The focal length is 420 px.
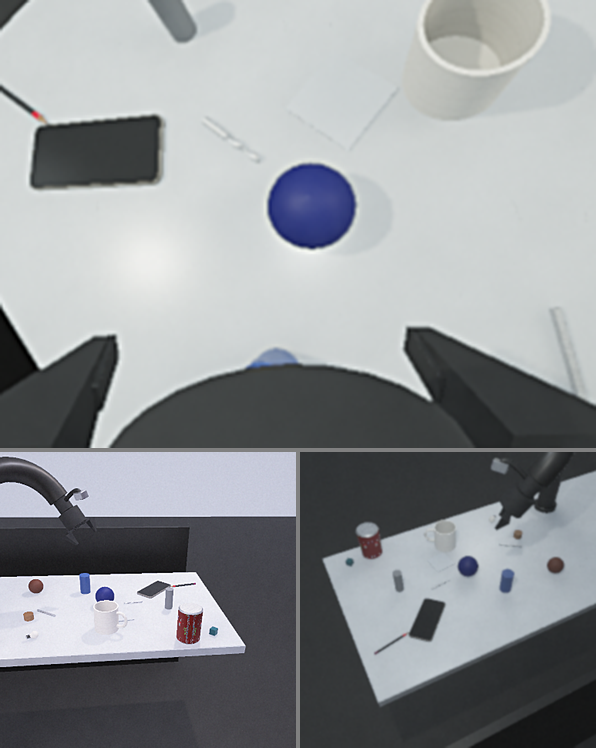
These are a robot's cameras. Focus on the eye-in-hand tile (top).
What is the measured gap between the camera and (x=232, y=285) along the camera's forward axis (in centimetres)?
37.8

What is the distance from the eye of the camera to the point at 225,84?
0.406 meters

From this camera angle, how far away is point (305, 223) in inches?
12.35

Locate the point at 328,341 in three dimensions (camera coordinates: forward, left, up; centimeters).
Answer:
(36.5, -1.9, -9.8)

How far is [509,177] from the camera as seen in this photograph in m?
0.373

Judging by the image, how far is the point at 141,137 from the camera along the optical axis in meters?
0.397

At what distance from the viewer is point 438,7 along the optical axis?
13.32 inches

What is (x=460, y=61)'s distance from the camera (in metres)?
0.386

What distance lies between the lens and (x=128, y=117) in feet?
1.317

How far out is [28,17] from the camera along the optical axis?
441 mm

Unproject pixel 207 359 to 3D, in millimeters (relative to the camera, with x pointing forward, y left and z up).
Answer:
(370, 85, -121)
